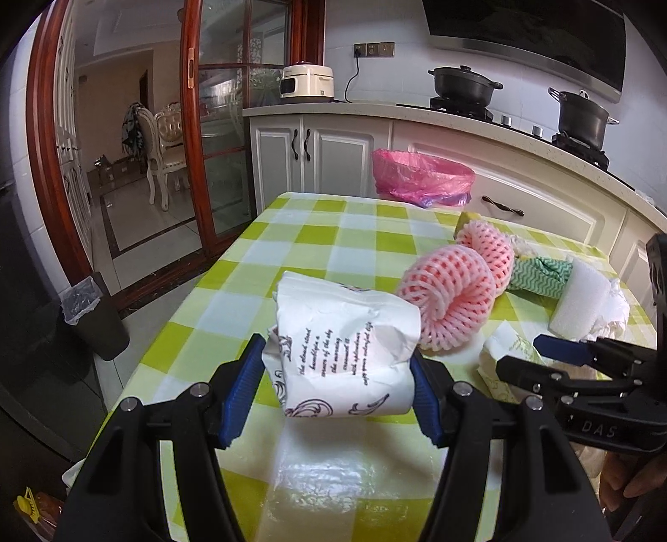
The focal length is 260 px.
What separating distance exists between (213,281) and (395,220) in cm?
30.0

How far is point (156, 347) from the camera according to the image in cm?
20.0

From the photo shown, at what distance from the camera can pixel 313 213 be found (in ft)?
1.444

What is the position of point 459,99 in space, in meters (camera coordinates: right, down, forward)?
(0.437, -0.595, 0.681)

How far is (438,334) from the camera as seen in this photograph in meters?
0.197

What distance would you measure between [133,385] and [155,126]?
2402 mm

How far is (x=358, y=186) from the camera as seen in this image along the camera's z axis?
885mm

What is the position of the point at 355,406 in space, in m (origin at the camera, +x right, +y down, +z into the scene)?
(0.008, 0.049, 0.086)

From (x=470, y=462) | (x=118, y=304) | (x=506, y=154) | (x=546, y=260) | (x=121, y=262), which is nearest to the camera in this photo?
(x=470, y=462)

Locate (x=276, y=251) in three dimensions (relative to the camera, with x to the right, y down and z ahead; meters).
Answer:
(-0.074, -0.025, 0.336)

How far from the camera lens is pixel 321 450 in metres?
0.143

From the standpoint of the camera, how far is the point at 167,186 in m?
2.076

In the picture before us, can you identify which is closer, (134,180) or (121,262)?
(121,262)

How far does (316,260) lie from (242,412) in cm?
25.2

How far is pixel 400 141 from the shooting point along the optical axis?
70.2 centimetres

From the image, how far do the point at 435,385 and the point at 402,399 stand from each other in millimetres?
16

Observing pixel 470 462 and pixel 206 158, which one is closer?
pixel 470 462

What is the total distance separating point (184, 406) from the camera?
0.063 meters

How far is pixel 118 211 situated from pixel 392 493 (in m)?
3.337

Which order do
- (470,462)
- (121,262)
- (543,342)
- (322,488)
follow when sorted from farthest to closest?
(121,262), (543,342), (322,488), (470,462)

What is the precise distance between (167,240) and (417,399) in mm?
1970

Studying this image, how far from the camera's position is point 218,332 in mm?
222

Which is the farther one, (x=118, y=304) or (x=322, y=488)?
(x=118, y=304)
